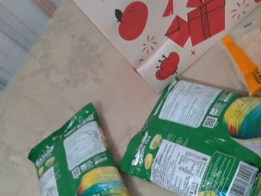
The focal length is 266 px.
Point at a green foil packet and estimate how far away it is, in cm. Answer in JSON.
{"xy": [218, 145], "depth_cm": 25.0}
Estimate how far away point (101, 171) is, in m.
0.324
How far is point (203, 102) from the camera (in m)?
0.283
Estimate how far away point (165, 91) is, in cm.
33.7
